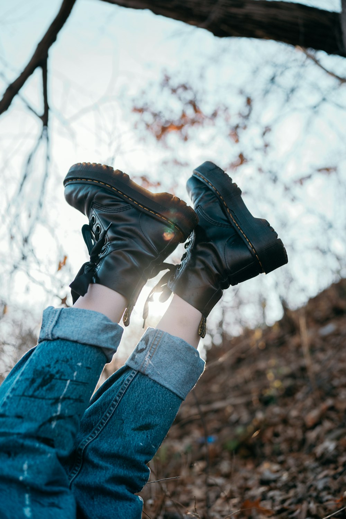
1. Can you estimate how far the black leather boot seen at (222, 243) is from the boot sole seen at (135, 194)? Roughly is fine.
18 cm
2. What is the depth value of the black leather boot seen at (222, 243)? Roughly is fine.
82 cm
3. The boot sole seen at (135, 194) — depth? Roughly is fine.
78 cm
